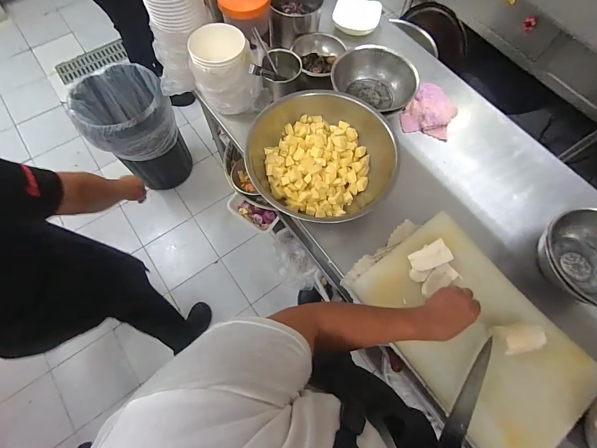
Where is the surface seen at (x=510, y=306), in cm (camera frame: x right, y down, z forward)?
(46.4, 18.0, 63.9)

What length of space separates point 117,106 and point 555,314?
186.3 cm

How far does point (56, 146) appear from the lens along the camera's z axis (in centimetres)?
191.3

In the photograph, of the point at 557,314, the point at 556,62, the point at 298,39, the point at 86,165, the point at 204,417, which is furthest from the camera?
the point at 86,165

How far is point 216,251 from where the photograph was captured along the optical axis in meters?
1.647

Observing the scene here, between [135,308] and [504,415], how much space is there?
3.494ft

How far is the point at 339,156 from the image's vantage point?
0.721m

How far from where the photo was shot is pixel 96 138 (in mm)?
1218

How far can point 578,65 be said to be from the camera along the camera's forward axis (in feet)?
4.866

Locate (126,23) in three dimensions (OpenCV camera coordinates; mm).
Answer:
(-851, -989, 1437)

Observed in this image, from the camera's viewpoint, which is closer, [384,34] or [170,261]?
[384,34]

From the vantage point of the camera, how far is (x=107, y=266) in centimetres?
87.9

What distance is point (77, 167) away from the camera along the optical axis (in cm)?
178.5

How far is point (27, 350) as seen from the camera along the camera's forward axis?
2.264 feet

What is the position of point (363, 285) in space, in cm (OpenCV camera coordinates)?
(14.4, 13.7, 65.0)

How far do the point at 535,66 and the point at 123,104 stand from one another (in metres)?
2.254

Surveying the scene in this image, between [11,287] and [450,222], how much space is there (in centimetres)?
98.6

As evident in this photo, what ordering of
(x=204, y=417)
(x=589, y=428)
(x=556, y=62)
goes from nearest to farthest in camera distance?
(x=204, y=417), (x=589, y=428), (x=556, y=62)

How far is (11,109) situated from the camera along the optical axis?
6.286ft

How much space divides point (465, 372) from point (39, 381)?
1.848 m

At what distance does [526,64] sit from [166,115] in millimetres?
1994

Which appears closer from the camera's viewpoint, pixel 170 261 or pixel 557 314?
pixel 557 314

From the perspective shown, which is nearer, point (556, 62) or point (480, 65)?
point (556, 62)
